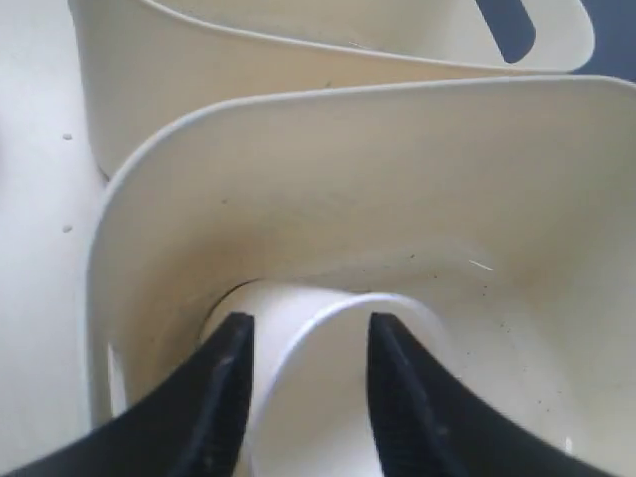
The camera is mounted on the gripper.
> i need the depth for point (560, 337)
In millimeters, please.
It's 295 millimetres away.
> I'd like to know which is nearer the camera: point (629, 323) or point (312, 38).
That's point (629, 323).
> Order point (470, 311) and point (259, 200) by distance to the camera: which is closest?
Point (259, 200), it seems.
